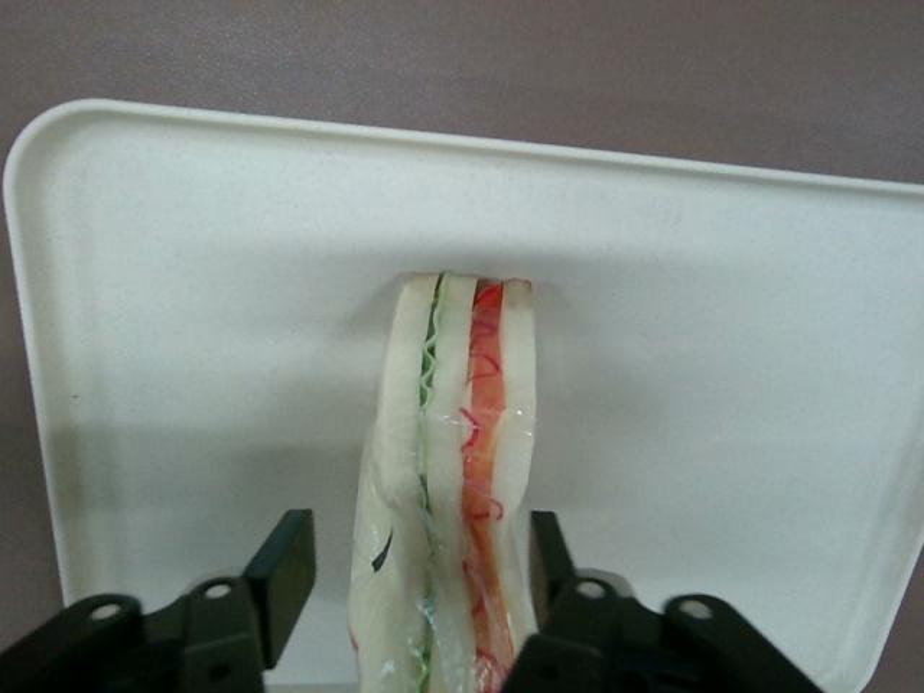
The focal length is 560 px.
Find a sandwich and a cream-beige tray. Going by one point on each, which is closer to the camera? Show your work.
Sandwich: pixel (451, 433), depth: about 16.9 cm
Cream-beige tray: pixel (202, 289), depth: about 20.3 cm
Depths: 16.9 < 20.3
Closer: sandwich
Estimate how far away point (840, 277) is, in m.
0.23
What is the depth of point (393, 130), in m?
0.19
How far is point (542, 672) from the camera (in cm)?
8.4
